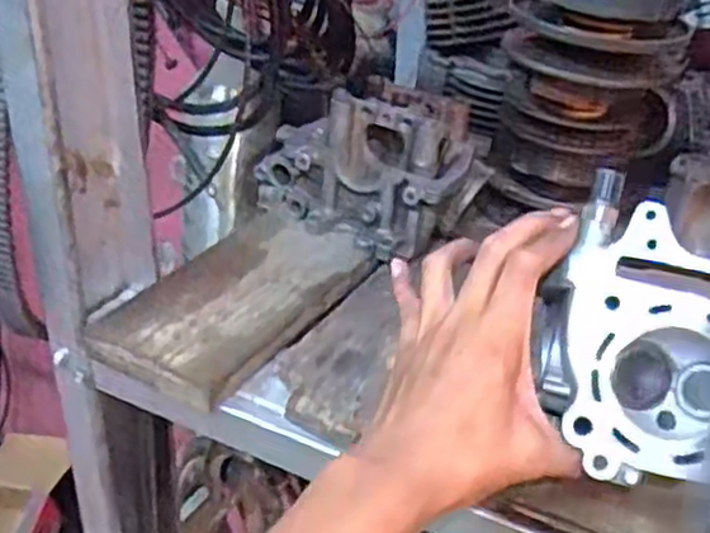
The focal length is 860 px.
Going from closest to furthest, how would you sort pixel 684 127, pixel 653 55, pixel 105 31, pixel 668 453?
pixel 668 453
pixel 105 31
pixel 653 55
pixel 684 127

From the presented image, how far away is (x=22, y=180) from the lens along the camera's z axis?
1.683 ft

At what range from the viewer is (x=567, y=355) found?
426 millimetres

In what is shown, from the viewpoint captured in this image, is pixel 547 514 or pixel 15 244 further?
pixel 15 244

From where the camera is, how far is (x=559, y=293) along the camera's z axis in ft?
1.421

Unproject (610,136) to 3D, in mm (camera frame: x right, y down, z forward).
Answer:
(205, -104, 684)

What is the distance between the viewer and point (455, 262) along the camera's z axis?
1.512 ft

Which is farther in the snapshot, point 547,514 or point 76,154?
point 76,154

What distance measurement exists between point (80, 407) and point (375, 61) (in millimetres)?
550

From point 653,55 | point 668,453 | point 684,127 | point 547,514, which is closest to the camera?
point 668,453

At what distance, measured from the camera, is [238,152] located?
90.0 centimetres

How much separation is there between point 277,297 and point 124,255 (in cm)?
11.8

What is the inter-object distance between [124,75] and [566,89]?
13.60 inches

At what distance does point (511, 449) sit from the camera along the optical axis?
0.410m

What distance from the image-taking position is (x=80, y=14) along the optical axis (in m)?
0.517

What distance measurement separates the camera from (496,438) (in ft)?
1.346

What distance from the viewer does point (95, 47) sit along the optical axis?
531 mm

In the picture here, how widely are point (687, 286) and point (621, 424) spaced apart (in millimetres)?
74

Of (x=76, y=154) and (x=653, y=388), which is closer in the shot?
(x=653, y=388)

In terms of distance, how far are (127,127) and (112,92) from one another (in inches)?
0.94

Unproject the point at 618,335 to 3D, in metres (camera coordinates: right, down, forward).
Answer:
(0.129, 0.034, 0.418)

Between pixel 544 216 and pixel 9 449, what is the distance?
1506mm

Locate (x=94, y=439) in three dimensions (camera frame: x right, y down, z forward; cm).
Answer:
(-18.1, 12.1, 60.4)
